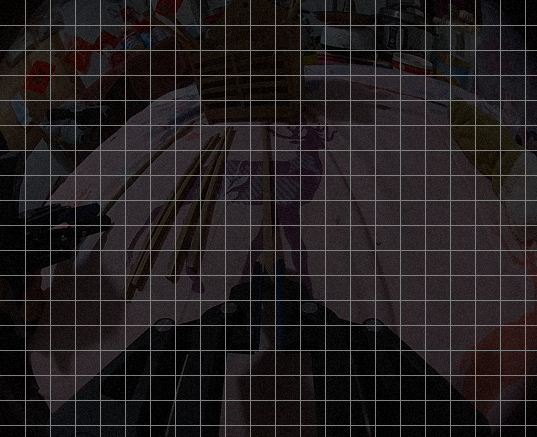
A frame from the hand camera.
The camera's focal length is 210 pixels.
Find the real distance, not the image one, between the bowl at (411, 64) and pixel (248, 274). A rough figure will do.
About 23 inches, straight-line.

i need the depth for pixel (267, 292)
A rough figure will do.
It's about 5 inches away.

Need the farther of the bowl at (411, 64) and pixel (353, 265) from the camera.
I'd go with the bowl at (411, 64).

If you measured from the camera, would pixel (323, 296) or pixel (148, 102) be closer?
Going with pixel (323, 296).

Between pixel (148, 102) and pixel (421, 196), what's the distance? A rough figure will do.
74 inches

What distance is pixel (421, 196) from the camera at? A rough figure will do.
About 5 inches.

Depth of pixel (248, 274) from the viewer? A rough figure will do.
Somewhere near 5 inches.

